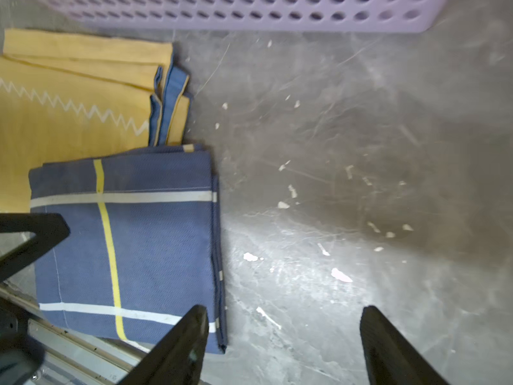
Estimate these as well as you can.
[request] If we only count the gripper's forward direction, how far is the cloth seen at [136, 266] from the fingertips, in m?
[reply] Roughly 0.092 m.
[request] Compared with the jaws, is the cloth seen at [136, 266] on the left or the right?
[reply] Confirmed: left.
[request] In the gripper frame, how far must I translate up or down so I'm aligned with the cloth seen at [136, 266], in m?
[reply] It's 0.062 m down in the gripper's frame.
